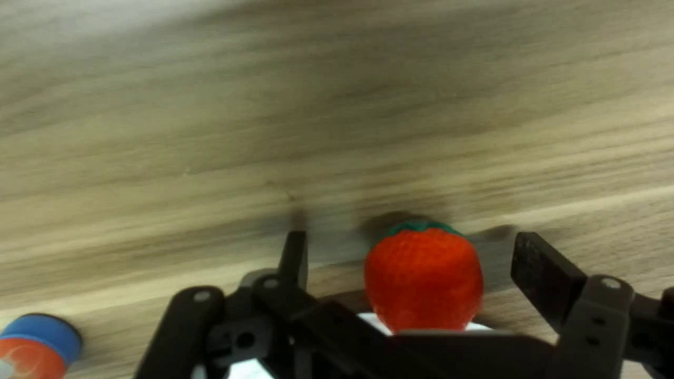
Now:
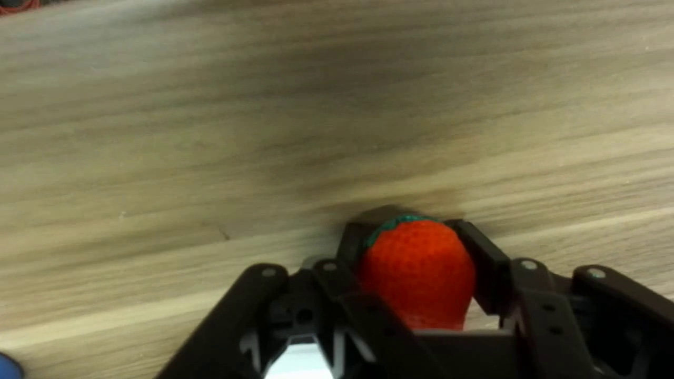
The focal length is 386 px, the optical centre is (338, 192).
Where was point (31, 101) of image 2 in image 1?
[101, 47]
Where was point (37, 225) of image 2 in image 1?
[102, 182]
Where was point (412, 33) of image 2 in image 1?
out of view
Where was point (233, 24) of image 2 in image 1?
out of view
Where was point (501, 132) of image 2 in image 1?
[596, 77]
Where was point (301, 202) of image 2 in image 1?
[370, 159]
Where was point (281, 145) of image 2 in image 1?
[353, 93]
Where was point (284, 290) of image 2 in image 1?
on the gripper
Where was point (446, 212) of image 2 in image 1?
[527, 171]
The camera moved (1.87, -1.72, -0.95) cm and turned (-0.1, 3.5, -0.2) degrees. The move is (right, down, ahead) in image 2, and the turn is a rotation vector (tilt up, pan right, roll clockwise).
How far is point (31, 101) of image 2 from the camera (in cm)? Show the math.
Match in image 1: (101, 47)
Lens distortion: small
Without the rotation = (101, 47) rotated by (0.1, -3.5, 0.2) degrees = (68, 39)
Shift in y = 39 - 101 = -62 px
Pixels from centre = 39 - 192 = -153 px
Depth = (focal length * move down - pixels from centre * move ahead) / shift = (386 * (-1.72) - (-153) * (-0.95)) / (-62) = (-663.92 - 145.35) / (-62) = -809.27 / (-62) = 13.1 cm
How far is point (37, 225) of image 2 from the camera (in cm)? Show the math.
Match in image 1: (102, 182)
Lens distortion: small
Without the rotation = (102, 182) rotated by (0.1, -3.5, 0.2) degrees = (68, 180)
Shift in y = 180 - 225 = -45 px
Pixels from centre = 180 - 192 = -12 px
Depth = (focal length * move down - pixels from centre * move ahead) / shift = (386 * (-1.72) - (-12) * (-0.95)) / (-45) = (-663.92 - 11.4) / (-45) = -675.32 / (-45) = 15.0 cm
